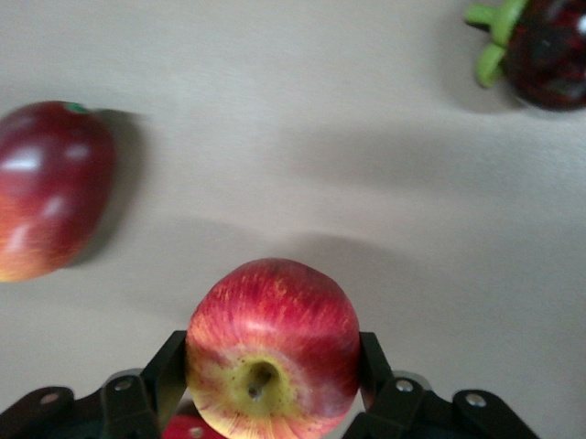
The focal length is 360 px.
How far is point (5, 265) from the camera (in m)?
0.19
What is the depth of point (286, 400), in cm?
12.6
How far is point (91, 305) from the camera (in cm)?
24.9
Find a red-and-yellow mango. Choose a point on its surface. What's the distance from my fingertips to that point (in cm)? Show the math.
Where the fingertips would meet: pixel (273, 357), depth ≈ 16.4 cm
Red-and-yellow mango: pixel (51, 187), depth ≈ 17.7 cm
Forward = object depth - fingertip depth = 17.7 - 16.4 = 1.3 cm
Right of the fingertips ≈ -11.3 cm
Down from the fingertips ≈ -8.0 cm
Total distance = √(forward² + right² + down²) = √(1.3² + (-11.3)² + (-8.0)²) = 13.9 cm
